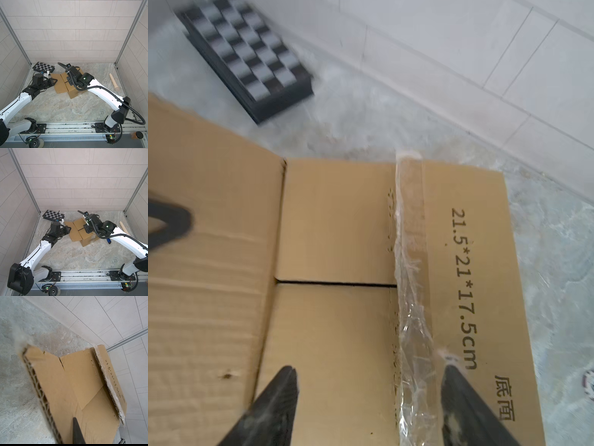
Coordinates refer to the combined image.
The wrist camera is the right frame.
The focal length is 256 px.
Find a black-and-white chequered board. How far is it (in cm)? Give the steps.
Pixel: (247, 55)
Endpoints: (216, 74), (271, 29)
Span in pixels = √((271 − 216)² + (74 − 29)²) = 71 px
Actual span ≈ 13.3 cm
Distance from the camera = focal length × actual span ÷ span in pixels = 256 × 13.3 ÷ 71 = 48.0 cm
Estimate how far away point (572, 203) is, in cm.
49.9
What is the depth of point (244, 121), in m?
0.451
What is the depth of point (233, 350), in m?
0.181
